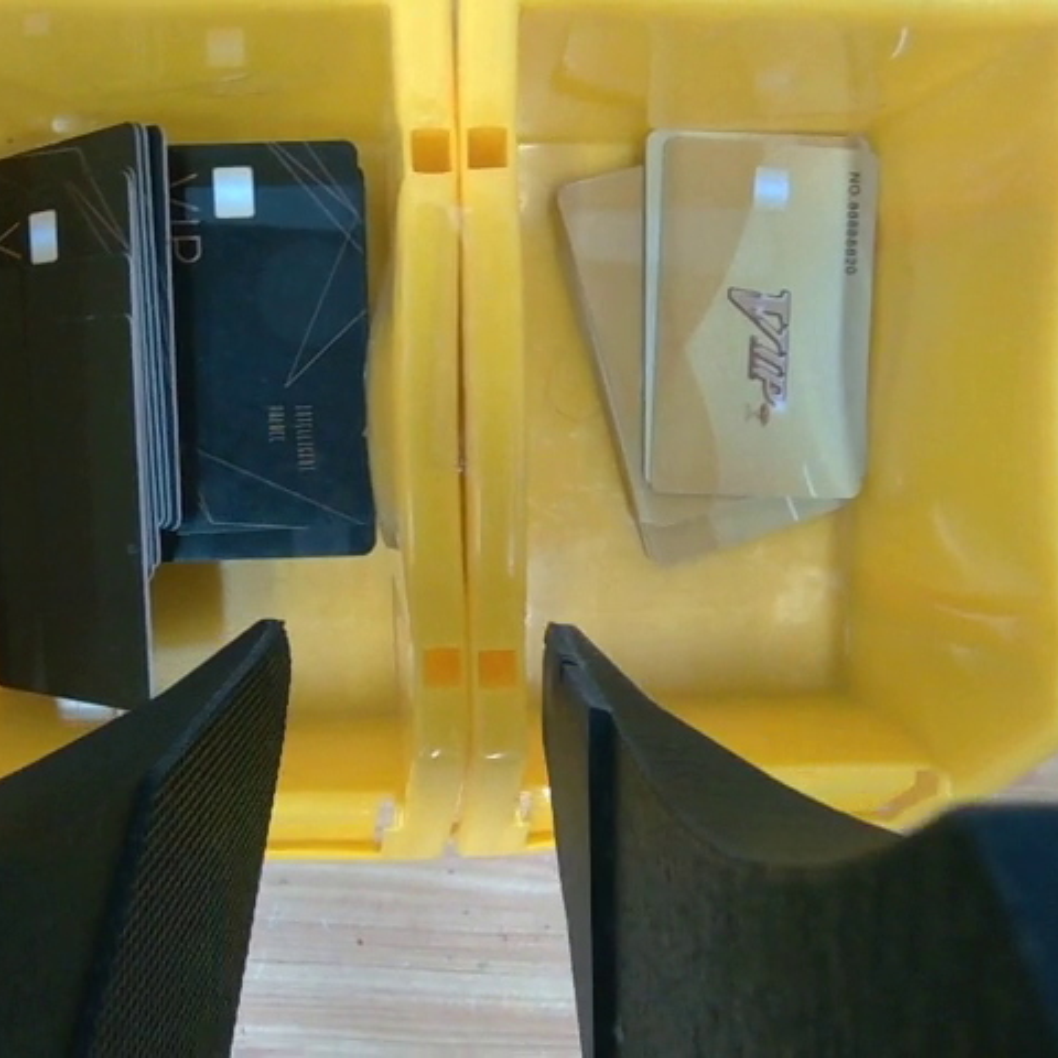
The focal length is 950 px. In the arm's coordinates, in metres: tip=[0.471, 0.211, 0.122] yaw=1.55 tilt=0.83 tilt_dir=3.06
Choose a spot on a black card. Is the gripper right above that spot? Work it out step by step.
Black card: at (265, 197)
Going straight down, the gripper lands at: (413, 631)
Offset right in the image ≈ -0.032 m
Offset up in the image ≈ 0.089 m
Image right, in the arm's axes = (cos(yaw), sin(yaw)) = (cos(1.55), sin(1.55)) = (0.021, 1.000)
Image up, in the arm's axes = (-sin(yaw), cos(yaw)) = (-1.000, 0.021)
Move = offset right × image right + offset up × image up = -0.032 × (0.021, 1.000) + 0.089 × (-1.000, 0.021) = (-0.090, -0.030) m
Target = tip + move = (0.471, 0.211) + (-0.090, -0.030) = (0.381, 0.181) m
Length of the move = √((-0.090)² + (-0.030)²) = 0.095 m
Lined up (within 0.02 m)? 0.095 ≥ 0.02, so no
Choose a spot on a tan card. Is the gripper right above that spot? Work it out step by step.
Tan card: at (757, 199)
Going straight down, the gripper lands at: (413, 631)
Offset right in the image ≈ 0.085 m
Offset up in the image ≈ 0.096 m
Image right, in the arm's axes = (cos(yaw), sin(yaw)) = (cos(1.55), sin(1.55)) = (0.021, 1.000)
Image up, in the arm's axes = (-sin(yaw), cos(yaw)) = (-1.000, 0.021)
Move = offset right × image right + offset up × image up = 0.085 × (0.021, 1.000) + 0.096 × (-1.000, 0.021) = (-0.094, 0.087) m
Target = tip + move = (0.471, 0.211) + (-0.094, 0.087) = (0.377, 0.298) m
Length of the move = √((-0.094)² + 0.087²) = 0.128 m
Lined up (within 0.02 m)? 0.128 ≥ 0.02, so no
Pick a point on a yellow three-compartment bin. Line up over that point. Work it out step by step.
Yellow three-compartment bin: at (873, 649)
Going straight down, the gripper lands at: (413, 631)
Offset right in the image ≈ 0.119 m
Offset up in the image ≈ -0.016 m
Image right, in the arm's axes = (cos(yaw), sin(yaw)) = (cos(1.55), sin(1.55)) = (0.021, 1.000)
Image up, in the arm's axes = (-sin(yaw), cos(yaw)) = (-1.000, 0.021)
Move = offset right × image right + offset up × image up = 0.119 × (0.021, 1.000) + (-0.016) × (-1.000, 0.021) = (0.018, 0.119) m
Target = tip + move = (0.471, 0.211) + (0.018, 0.119) = (0.489, 0.330) m
Length of the move = √(0.018² + 0.119²) = 0.120 m
Lined up already (within 0.02 m)? 0.120 ≥ 0.02, so no
